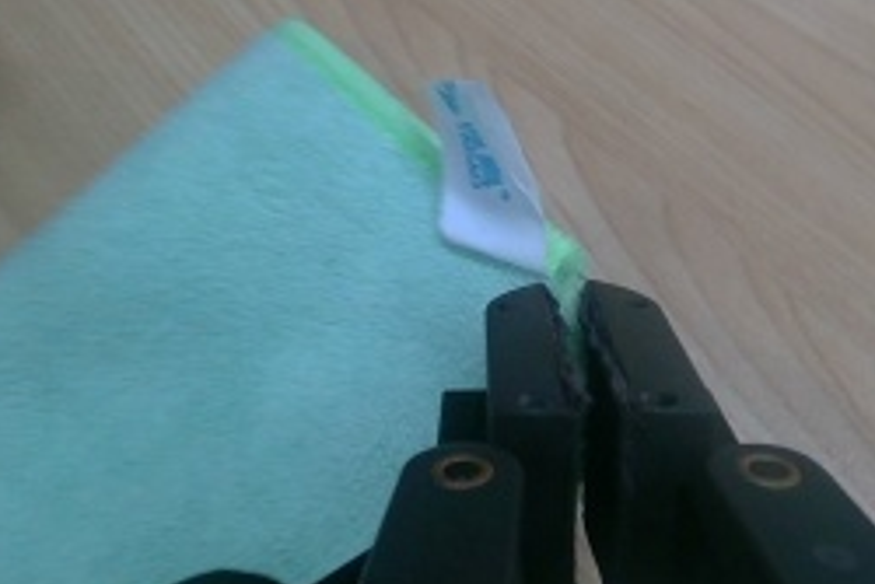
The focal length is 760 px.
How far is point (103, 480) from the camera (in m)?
0.128
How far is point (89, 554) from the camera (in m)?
0.120
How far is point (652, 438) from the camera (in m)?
0.076
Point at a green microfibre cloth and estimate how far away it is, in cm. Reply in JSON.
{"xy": [148, 421], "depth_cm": 13.4}
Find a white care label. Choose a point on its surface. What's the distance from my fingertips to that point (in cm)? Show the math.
Where the fingertips would meet: pixel (559, 348), depth ≈ 11.2 cm
White care label: pixel (491, 222), depth ≈ 15.8 cm
Forward = object depth − fingertip depth = 15.8 − 11.2 = 4.6 cm
Right of the fingertips ≈ -1.0 cm
Down from the fingertips ≈ -2.3 cm
Total distance = √(forward² + right² + down²) = √(4.6² + (-1.0)² + (-2.3)²) = 5.2 cm
